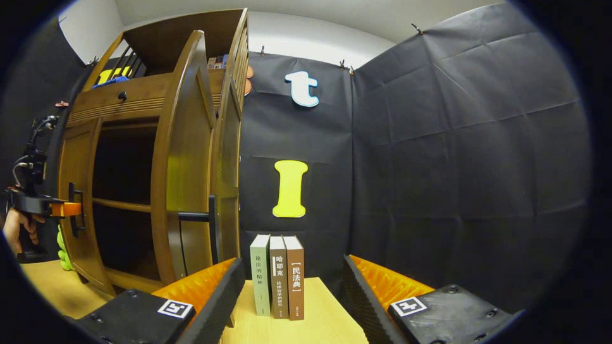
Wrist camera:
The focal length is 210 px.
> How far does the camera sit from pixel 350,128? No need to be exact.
116 cm
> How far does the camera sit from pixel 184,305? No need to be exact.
6 cm
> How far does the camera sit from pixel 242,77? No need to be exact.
71 cm
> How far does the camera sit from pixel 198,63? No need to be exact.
16 cm
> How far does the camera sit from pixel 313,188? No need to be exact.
105 cm
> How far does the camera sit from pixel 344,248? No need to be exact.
103 cm
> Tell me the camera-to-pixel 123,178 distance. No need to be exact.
56 cm
